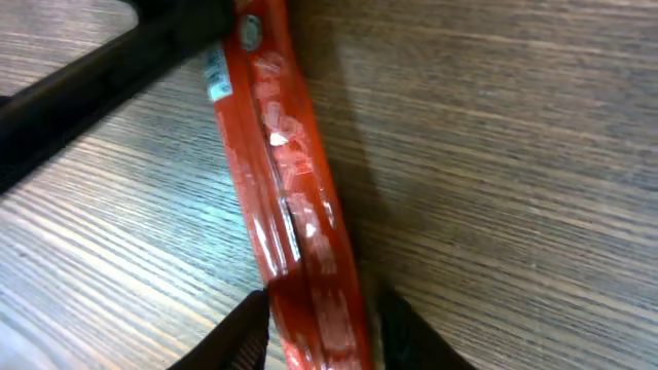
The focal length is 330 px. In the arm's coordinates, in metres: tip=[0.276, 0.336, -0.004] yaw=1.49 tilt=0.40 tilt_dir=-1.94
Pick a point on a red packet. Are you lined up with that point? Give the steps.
Red packet: at (293, 195)
Spot straight below the gripper: (325, 306)
Gap right in the image ≈ -0.008 m
Gap up in the image ≈ 0.033 m
Image right, in the arm's axes = (cos(yaw), sin(yaw)) = (cos(1.49), sin(1.49)) = (0.081, 0.997)
Image up, in the arm's axes = (-sin(yaw), cos(yaw)) = (-0.997, 0.081)
Move = gap right × image right + gap up × image up = -0.008 × (0.081, 0.997) + 0.033 × (-0.997, 0.081) = (-0.034, -0.005) m
Target = tip + move = (0.276, 0.336) + (-0.034, -0.005) = (0.242, 0.331) m
Length of the move = √((-0.034)² + (-0.005)²) = 0.034 m
Lined up (within 0.02 m)? 0.034 ≥ 0.02, so no
